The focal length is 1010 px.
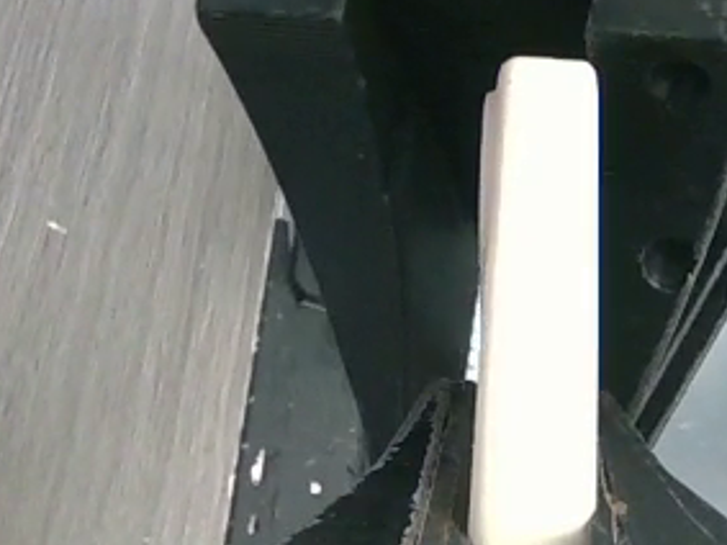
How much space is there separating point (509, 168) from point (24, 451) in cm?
35.0

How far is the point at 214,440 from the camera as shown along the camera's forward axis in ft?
1.50

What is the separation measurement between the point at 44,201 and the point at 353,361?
0.33 m

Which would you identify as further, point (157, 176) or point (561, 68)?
point (157, 176)

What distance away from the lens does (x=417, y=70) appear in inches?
6.19

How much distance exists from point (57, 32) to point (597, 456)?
1.526 feet

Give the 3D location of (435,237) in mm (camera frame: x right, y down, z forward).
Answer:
(13, -6, 173)

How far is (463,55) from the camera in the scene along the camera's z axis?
0.15 meters

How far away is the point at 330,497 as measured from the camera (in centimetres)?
47.0

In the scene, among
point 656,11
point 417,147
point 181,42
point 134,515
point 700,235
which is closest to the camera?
point 656,11

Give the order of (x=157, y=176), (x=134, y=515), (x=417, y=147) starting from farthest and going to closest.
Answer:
(x=157, y=176) > (x=134, y=515) > (x=417, y=147)

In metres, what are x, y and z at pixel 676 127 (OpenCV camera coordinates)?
(0.041, -0.019, 0.129)

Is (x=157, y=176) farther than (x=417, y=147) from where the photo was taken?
Yes

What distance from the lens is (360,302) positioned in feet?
0.55

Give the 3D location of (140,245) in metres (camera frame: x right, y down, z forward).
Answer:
(-0.099, -0.012, 0.483)

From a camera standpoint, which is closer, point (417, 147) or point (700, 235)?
point (700, 235)

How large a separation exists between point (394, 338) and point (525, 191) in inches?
2.47

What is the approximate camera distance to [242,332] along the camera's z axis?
0.49 m

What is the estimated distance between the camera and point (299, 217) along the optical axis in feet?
0.54

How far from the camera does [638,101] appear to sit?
0.13 metres

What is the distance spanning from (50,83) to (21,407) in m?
0.16

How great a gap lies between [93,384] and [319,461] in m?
0.10

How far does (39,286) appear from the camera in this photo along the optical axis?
453 mm
